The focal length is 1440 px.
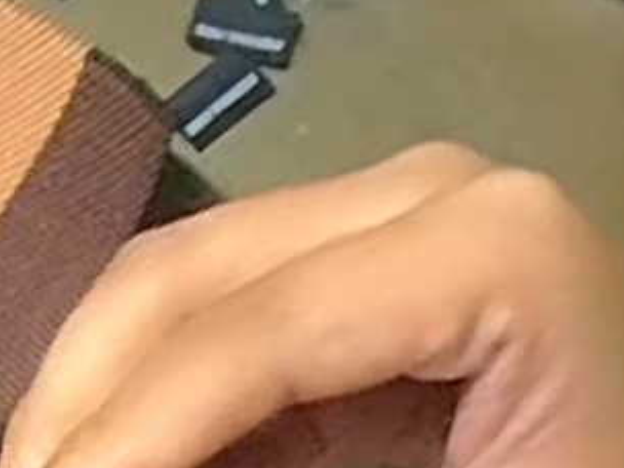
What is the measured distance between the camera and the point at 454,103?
329 millimetres

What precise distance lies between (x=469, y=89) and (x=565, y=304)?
0.480 feet

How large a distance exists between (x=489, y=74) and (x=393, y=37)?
0.024 m

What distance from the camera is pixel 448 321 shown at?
18.6cm

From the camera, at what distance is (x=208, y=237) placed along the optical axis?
7.73 inches

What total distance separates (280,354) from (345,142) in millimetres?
150

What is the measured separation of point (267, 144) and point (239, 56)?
0.075 feet

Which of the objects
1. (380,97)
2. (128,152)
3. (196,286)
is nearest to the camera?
(196,286)

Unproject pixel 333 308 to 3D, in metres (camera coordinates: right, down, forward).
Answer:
(0.003, 0.009, 0.183)

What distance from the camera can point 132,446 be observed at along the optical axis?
178mm

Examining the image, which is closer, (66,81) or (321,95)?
(66,81)

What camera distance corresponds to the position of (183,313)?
0.193 meters

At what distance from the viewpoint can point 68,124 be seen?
0.281 meters

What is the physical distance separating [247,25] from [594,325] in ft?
0.537

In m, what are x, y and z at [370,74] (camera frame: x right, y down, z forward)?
(0.013, -0.037, 0.334)

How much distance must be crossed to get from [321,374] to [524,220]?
34 millimetres

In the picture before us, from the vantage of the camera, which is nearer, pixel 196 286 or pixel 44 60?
pixel 196 286

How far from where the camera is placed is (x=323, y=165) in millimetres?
324

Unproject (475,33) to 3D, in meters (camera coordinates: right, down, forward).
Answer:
(0.038, -0.047, 0.337)

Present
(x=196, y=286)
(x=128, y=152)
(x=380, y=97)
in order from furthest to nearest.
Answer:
(x=380, y=97) → (x=128, y=152) → (x=196, y=286)

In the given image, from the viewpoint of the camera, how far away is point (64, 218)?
0.280 meters

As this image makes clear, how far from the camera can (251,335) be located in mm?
180

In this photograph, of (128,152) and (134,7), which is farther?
(134,7)
